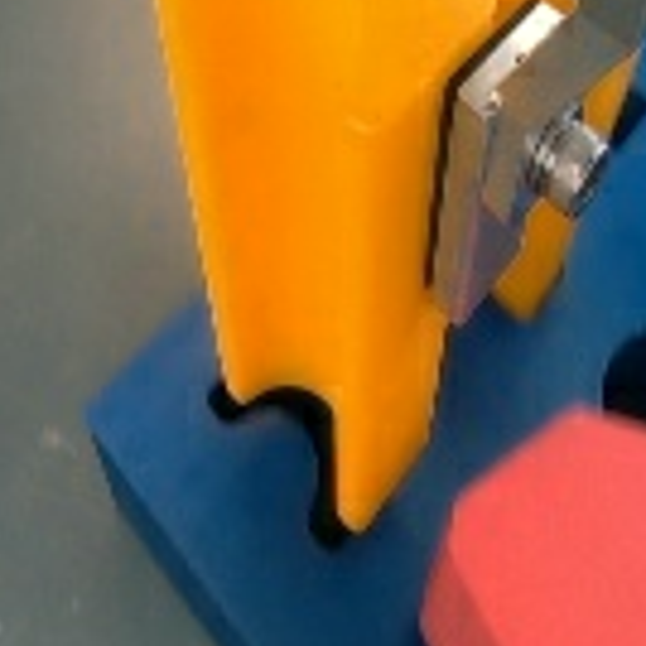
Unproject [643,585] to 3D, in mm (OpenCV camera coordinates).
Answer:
(62, 38, 144)

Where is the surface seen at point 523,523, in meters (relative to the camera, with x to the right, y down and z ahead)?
(0.040, 0.030, 0.149)

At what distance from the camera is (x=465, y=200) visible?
0.376 feet

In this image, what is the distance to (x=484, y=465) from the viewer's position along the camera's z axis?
8.24 inches

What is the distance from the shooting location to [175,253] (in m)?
0.296

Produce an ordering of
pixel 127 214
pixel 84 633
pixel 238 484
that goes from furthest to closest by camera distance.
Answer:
pixel 127 214 → pixel 84 633 → pixel 238 484

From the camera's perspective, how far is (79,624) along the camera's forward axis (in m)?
0.237

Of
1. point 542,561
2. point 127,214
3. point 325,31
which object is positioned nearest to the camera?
point 325,31

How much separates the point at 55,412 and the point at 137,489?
0.078 m

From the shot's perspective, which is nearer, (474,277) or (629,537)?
(474,277)

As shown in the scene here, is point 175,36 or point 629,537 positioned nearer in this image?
point 175,36

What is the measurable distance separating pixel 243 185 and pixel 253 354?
4.2 cm

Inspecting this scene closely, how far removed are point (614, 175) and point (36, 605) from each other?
0.712 ft

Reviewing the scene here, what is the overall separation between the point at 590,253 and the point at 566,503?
0.106m

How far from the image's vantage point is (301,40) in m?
0.125

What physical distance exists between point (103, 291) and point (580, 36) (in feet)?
0.724

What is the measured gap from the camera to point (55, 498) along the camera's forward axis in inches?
9.99

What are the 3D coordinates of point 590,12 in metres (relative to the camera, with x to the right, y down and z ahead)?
(0.036, -0.032, 0.101)

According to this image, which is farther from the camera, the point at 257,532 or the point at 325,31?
the point at 257,532

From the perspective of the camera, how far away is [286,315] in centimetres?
17.4

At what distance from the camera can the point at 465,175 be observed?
4.41 inches

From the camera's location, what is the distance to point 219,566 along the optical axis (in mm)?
195

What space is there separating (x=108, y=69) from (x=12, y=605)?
180 mm
